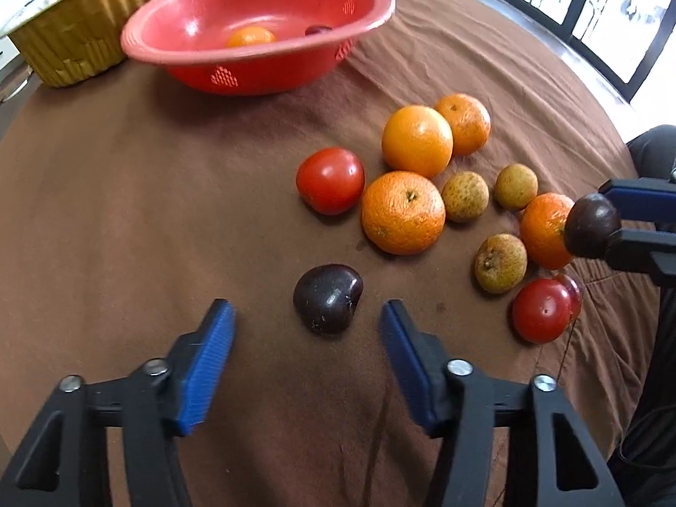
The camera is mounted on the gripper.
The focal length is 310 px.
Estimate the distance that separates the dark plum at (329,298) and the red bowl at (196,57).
12.8 centimeters
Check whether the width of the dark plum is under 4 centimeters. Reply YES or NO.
YES
